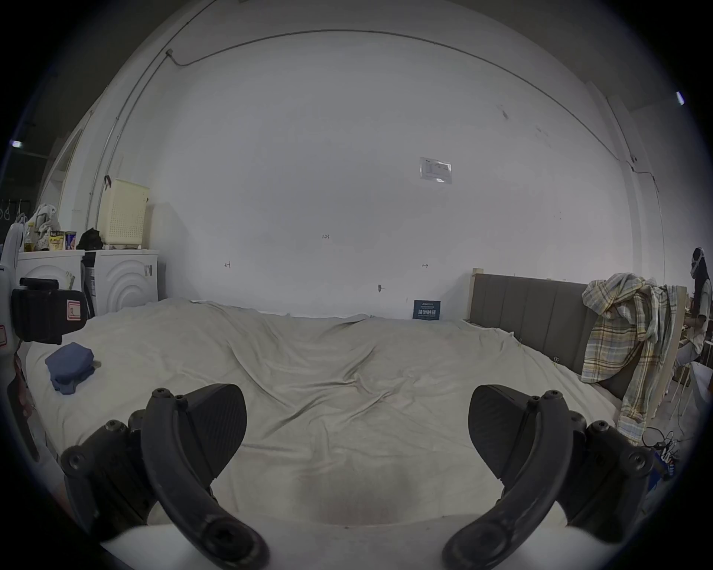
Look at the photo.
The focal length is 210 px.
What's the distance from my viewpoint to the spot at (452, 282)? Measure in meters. 1.264 meters
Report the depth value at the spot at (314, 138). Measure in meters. 1.148 meters
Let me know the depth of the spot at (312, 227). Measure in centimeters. 120.8 centimeters
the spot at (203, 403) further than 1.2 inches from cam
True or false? True
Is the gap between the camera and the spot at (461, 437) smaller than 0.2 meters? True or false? False
